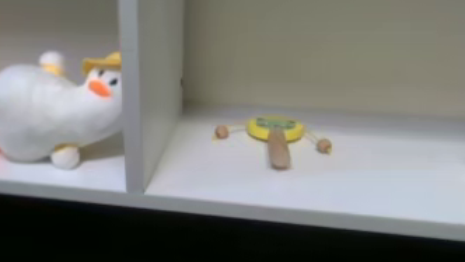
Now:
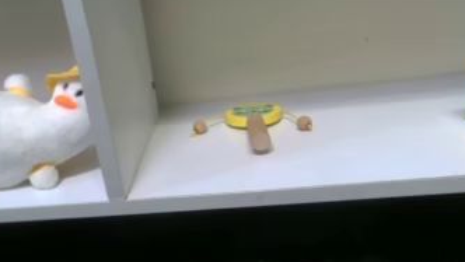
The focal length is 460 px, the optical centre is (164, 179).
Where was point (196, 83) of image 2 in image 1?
[223, 86]
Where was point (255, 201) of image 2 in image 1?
[268, 215]
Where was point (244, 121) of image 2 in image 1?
[266, 133]
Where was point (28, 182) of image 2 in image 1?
[49, 160]
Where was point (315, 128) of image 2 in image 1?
[334, 152]
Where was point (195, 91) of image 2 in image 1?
[220, 94]
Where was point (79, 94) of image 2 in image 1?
[113, 83]
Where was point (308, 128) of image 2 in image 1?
[327, 151]
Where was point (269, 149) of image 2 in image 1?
[287, 166]
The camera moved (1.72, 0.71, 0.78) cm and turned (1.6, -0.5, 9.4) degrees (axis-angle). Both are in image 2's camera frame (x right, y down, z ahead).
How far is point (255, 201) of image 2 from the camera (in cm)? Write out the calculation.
Match in image 1: (268, 215)
Lens distortion: small
Without the rotation = (268, 215) rotated by (-1.6, 0.5, -9.4) degrees = (278, 210)
Disparity in x = 278 − 255 = 23 px
Pixels from centre = 278 − 164 = 114 px
Depth = (focal length × move right − pixels from centre × move ahead) ÷ disparity = (460 × 1.72 − 114 × 0.78) ÷ 23 = (791.2 − 88.92) ÷ 23 = 702.28 ÷ 23 = 30.5 cm
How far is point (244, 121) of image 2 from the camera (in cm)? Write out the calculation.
Match in image 1: (266, 133)
Lens distortion: small
Without the rotation = (266, 133) rotated by (-1.6, 0.5, -9.4) degrees = (262, 129)
Disparity in x = 262 − 244 = 18 px
Pixels from centre = 262 − 164 = 98 px
Depth = (focal length × move right − pixels from centre × move ahead) ÷ disparity = (460 × 1.72 − 98 × 0.78) ÷ 18 = (791.2 − 76.44) ÷ 18 = 714.76 ÷ 18 = 39.7 cm
